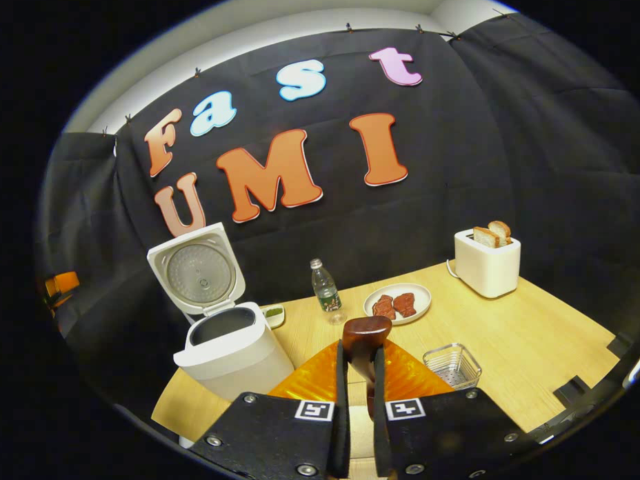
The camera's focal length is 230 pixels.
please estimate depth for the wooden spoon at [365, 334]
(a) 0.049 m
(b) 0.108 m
b
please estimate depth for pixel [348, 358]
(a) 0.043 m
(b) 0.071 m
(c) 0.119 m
c
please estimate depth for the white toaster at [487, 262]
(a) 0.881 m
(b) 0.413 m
b
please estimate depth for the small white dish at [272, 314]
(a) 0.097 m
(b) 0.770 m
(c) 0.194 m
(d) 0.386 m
b
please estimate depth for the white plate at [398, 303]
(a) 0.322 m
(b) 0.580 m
b
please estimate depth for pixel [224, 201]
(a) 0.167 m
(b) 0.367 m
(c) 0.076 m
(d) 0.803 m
d
